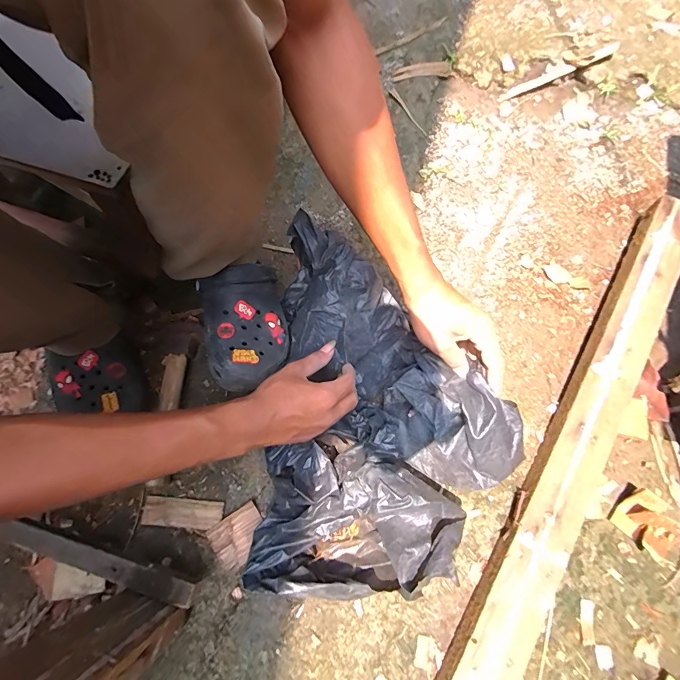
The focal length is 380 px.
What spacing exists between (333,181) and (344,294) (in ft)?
0.562

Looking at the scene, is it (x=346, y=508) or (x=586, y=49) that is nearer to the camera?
(x=346, y=508)

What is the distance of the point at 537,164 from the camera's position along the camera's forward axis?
0.690 metres

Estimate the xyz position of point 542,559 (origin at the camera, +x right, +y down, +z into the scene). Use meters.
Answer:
(0.230, 0.250, 0.429)

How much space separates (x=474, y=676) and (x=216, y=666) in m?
0.288

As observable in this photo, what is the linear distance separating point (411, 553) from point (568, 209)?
62.0 centimetres

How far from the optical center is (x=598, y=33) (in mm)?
775

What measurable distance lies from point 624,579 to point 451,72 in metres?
0.891

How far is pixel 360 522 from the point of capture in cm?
46.3

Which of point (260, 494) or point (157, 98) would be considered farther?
point (260, 494)

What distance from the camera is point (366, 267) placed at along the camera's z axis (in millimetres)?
509

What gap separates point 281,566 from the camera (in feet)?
1.392

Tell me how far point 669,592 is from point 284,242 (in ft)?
2.286

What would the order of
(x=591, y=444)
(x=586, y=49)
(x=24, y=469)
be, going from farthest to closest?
(x=586, y=49) → (x=591, y=444) → (x=24, y=469)

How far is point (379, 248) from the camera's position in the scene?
15.03 inches

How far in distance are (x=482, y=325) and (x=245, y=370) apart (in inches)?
10.71

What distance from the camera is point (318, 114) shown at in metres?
0.304

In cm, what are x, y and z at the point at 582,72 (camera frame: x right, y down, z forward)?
(47.8, -52.7, 74.2)

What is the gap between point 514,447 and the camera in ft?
1.336

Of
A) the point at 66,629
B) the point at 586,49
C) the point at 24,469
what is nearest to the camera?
the point at 24,469

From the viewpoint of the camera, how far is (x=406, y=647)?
1.442 feet

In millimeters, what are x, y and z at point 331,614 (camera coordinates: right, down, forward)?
(-10, 330, 453)

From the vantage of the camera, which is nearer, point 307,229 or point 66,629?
point 66,629
